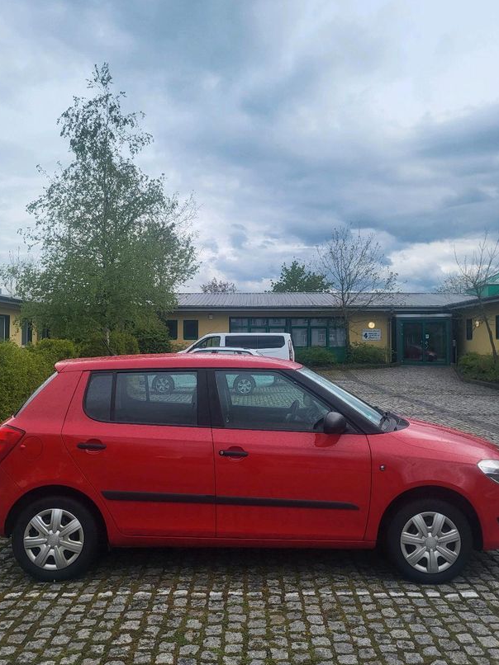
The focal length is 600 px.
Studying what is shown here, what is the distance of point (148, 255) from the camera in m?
21.9

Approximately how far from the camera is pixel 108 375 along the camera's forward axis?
14.7ft

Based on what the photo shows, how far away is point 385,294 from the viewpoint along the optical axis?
36.7 m

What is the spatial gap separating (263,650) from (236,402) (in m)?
1.63

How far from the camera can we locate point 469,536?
4187 mm

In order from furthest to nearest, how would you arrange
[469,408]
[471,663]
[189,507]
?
1. [469,408]
2. [189,507]
3. [471,663]

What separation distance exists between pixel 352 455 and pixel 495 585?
1365 mm

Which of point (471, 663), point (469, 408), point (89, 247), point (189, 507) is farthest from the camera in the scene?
point (89, 247)

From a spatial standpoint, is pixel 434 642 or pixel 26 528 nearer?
pixel 434 642

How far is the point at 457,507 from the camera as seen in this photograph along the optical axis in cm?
423

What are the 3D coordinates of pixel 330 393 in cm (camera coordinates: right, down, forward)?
(59, 45, 440)

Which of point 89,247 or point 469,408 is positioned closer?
point 469,408

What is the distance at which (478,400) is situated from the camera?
17.3 m

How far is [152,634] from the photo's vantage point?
3.49m

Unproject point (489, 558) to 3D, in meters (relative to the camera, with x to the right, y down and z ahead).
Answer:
(1.89, 1.79, 4.77)

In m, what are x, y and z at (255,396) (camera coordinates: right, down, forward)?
(0.05, 0.47, 4.41)

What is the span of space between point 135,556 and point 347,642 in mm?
1972

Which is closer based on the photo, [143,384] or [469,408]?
[143,384]

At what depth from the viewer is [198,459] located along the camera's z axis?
416 cm

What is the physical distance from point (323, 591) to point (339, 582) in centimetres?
19

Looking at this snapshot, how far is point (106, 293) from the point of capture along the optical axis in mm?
20420

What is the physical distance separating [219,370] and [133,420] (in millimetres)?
717

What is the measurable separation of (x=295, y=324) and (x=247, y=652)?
104 ft
